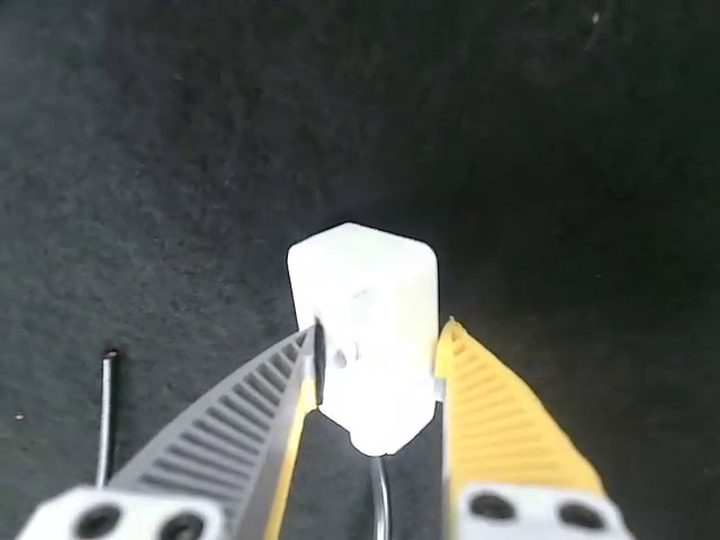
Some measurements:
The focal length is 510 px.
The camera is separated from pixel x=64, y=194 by 0.10 metres.
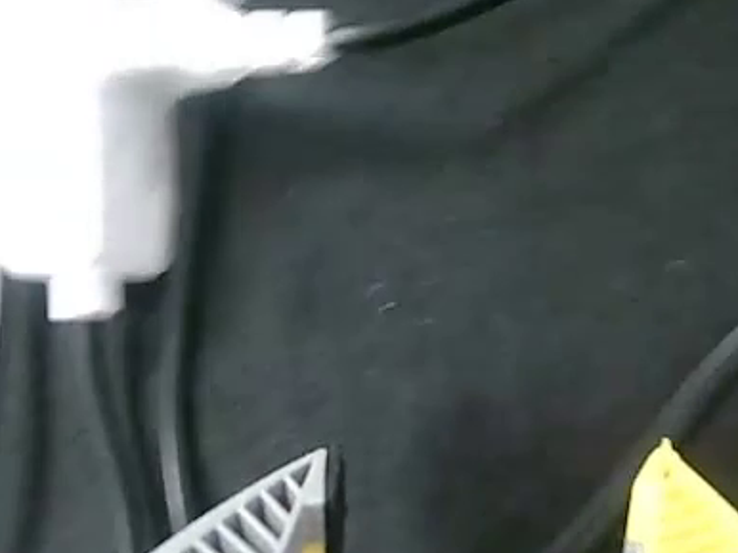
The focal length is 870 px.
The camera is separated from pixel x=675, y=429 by 0.14 metres.
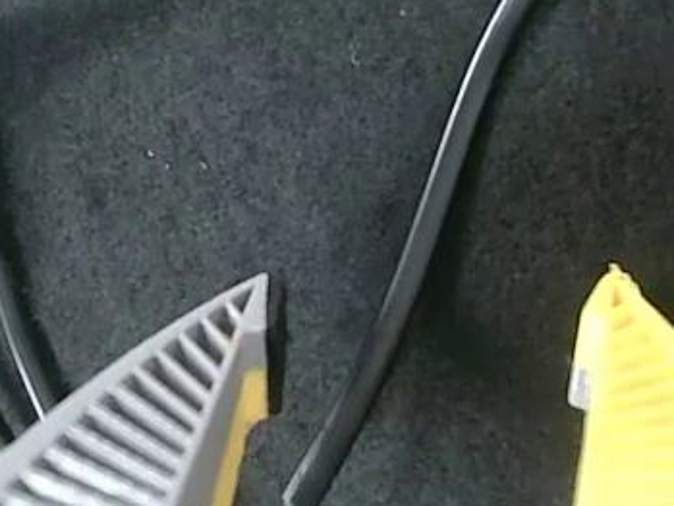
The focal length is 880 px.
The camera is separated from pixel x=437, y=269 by 0.14 metres.
